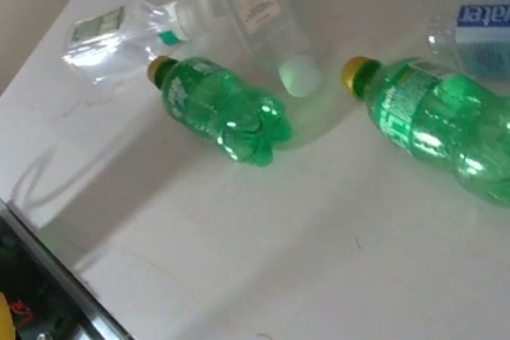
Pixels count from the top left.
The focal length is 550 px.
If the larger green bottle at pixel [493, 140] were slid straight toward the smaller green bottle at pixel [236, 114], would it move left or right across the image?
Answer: left
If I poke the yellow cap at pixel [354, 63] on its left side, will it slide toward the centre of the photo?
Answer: no
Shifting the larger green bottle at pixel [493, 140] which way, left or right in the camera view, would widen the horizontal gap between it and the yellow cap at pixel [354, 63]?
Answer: right
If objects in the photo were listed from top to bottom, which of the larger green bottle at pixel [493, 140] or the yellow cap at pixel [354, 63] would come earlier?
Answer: the yellow cap
